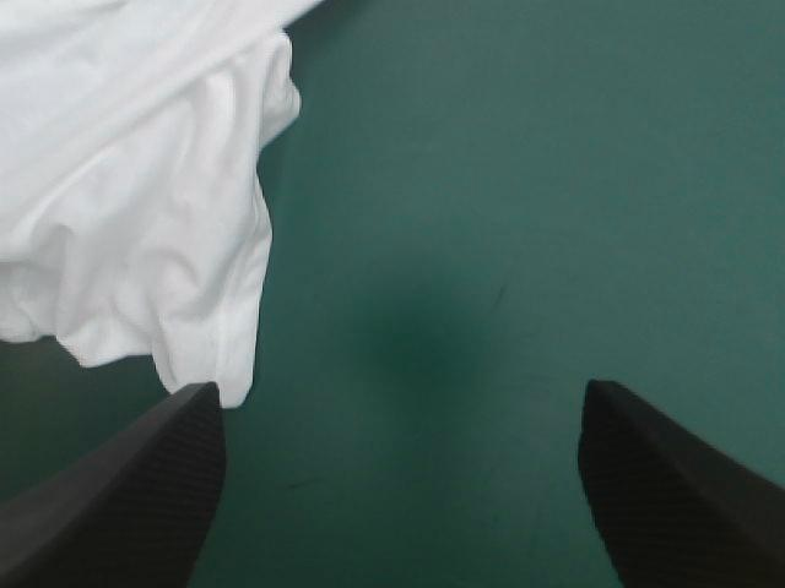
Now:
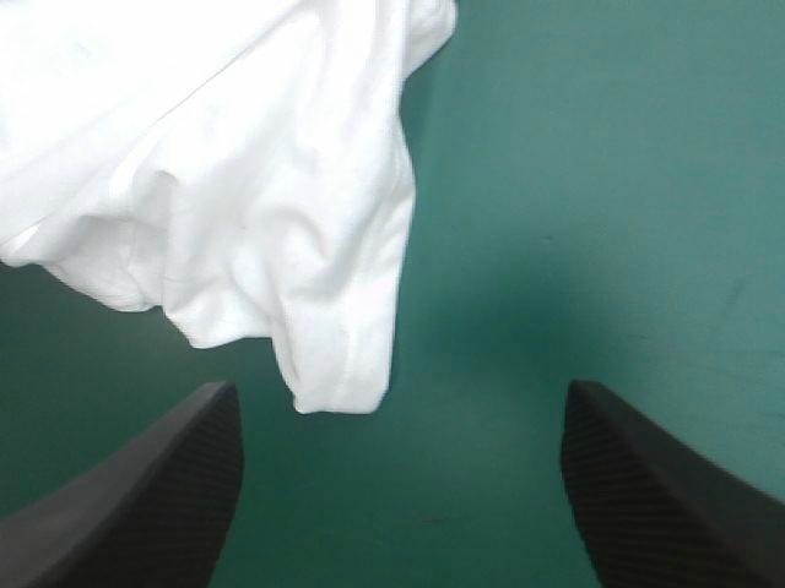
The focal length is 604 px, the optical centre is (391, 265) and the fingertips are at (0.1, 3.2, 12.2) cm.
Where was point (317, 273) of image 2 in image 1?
[191, 299]
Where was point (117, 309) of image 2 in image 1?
[7, 340]
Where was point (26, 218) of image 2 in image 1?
out of view
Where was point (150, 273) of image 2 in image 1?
[40, 308]
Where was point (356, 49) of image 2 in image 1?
[220, 129]
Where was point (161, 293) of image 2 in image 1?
[52, 323]
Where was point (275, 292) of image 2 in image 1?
[155, 316]
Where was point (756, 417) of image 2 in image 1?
[515, 380]
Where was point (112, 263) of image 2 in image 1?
[3, 302]
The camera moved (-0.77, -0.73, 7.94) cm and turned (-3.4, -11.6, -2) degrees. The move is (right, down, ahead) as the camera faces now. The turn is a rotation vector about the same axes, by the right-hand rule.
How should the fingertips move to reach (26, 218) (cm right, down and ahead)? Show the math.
Match in image 1: out of view, so can't triangulate
Depth ~ 24.6 cm
Right of the camera ~ -14.7 cm
Down from the camera ~ -1.9 cm
Offset = (right, down, depth) - fingertips = (-14.7, -1.9, 24.6) - (0.1, 3.2, 12.2) = (-14.8, -5.1, 12.4) cm
Would the fingertips close on that exact spot? no
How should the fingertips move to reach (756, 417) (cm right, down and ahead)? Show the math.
Match in image 1: (515, 380)
Lens distortion: small
Corrected for the turn = (515, 380) rotated by (3.4, 11.6, 2) degrees = (644, 356)
Parallax in x = 644 - 756 = -112 px
Pixels from centre = 644 - 391 = 253 px
Depth = (focal length * move right - pixels from centre * move ahead) / parallax = (604 * (-0.77) - 253 * 7.94) / (-112) = (-465.08 - 2008.82) / (-112) = -2473.9 / (-112) = 22.1 cm
Right of the camera ~ 13.2 cm
Down from the camera ~ 5.5 cm
Offset = (right, down, depth) - fingertips = (13.2, 5.5, 22.1) - (0.1, 3.2, 12.2) = (13.1, 2.3, 9.9) cm
Would the fingertips close on that exact spot? no
